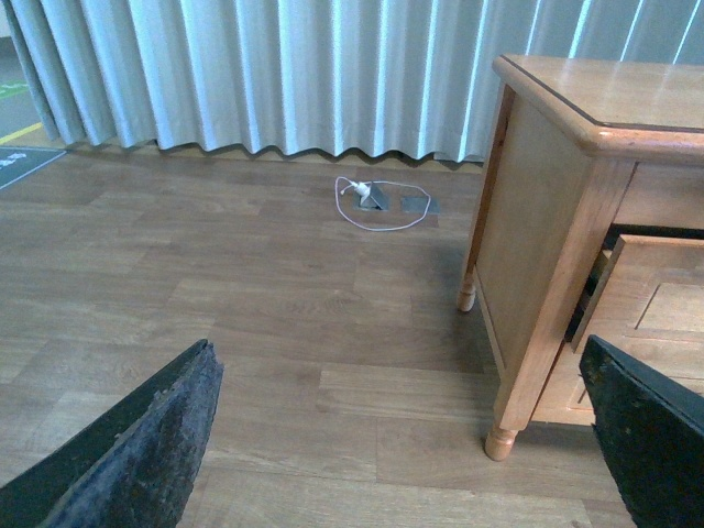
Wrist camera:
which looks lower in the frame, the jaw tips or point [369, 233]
the jaw tips
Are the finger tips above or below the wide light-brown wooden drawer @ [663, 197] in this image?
below
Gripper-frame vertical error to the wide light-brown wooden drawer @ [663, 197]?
7.6 cm down
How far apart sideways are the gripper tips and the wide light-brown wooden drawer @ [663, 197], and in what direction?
27.9 cm right
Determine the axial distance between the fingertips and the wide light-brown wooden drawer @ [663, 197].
30.2 cm
